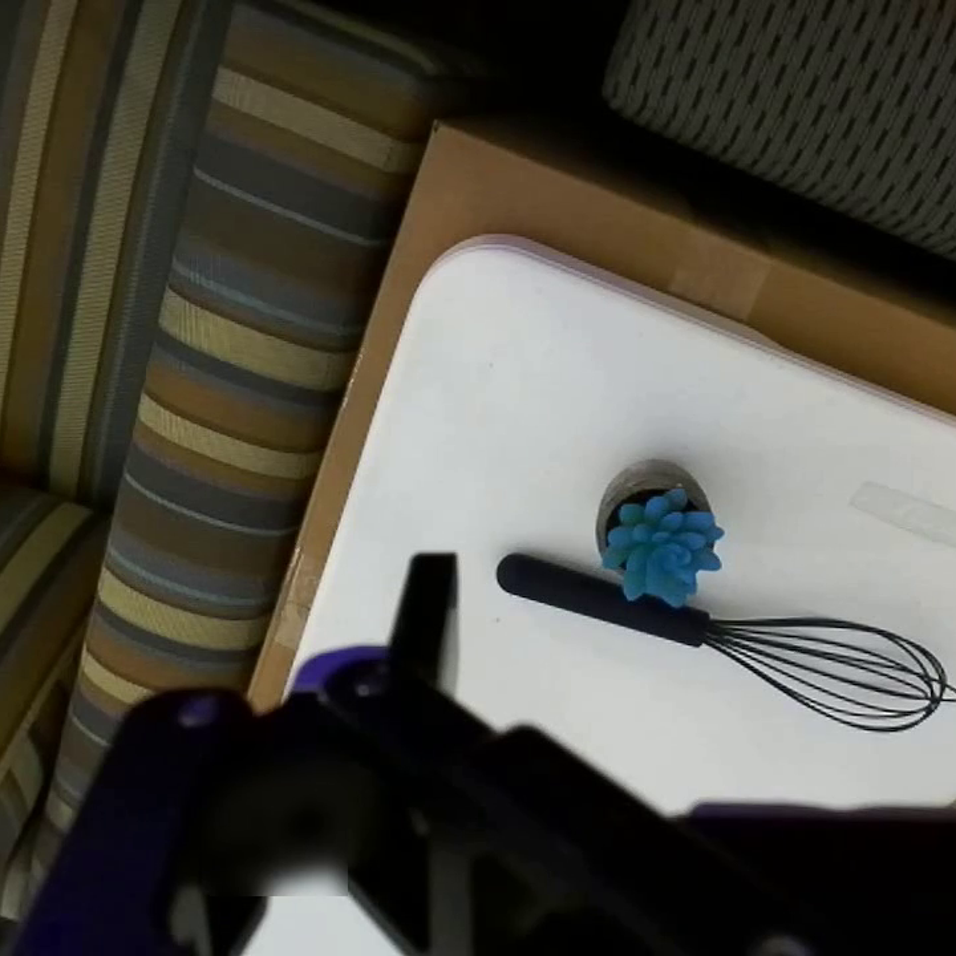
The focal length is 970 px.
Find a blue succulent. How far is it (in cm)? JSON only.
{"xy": [664, 535], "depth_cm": 48.2}
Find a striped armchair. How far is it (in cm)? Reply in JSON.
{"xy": [51, 197], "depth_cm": 73.7}
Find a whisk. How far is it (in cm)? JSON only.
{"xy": [865, 679], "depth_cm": 59.1}
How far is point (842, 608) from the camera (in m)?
0.575
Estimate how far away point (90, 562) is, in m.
0.782
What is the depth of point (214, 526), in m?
0.632
